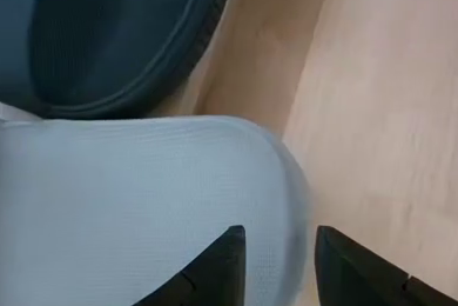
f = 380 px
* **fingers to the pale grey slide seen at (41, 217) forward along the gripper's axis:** 0.043 m
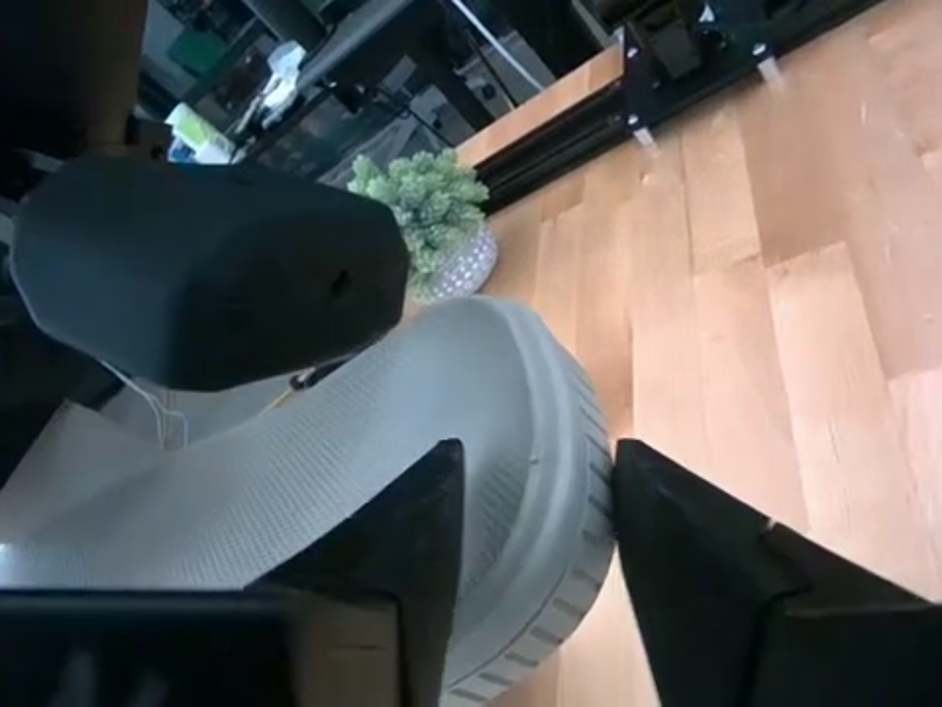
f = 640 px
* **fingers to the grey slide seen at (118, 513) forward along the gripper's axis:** 0.052 m
